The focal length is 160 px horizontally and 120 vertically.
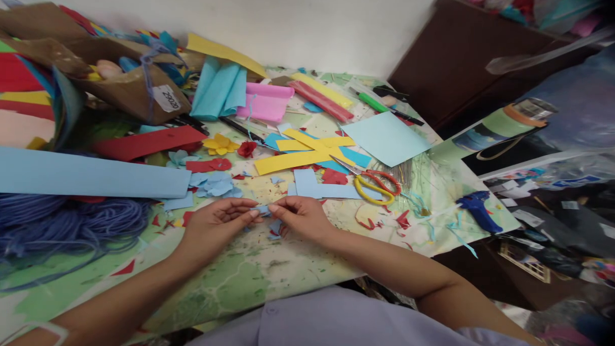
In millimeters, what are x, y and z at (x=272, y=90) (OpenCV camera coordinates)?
(-90, -287, 429)

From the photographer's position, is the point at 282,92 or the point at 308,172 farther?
the point at 282,92

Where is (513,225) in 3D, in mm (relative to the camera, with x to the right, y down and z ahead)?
(515, 174, 365)

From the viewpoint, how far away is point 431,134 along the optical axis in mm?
523

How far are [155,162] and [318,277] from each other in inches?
14.76

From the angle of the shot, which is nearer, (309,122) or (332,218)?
(332,218)

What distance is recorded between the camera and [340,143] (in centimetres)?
42.0

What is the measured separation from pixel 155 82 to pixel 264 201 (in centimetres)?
34.9

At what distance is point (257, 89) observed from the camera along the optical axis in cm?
43.2

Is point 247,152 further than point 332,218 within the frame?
Yes

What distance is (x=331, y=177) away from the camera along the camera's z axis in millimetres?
355

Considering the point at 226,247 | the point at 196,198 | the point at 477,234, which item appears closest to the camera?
the point at 226,247

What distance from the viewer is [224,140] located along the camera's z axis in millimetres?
341

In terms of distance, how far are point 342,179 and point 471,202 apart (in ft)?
1.031

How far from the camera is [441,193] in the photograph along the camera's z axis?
38.2 cm

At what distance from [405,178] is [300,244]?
1.061ft

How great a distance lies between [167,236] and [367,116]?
0.617m

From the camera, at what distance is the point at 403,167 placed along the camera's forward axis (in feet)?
1.348

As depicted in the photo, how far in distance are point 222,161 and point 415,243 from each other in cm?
45.1

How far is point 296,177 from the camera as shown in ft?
1.127

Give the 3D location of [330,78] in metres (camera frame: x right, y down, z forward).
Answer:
(0.092, -0.489, 0.632)

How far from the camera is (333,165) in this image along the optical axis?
1.218 feet

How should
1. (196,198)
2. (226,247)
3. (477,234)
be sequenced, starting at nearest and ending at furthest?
(226,247) < (196,198) < (477,234)
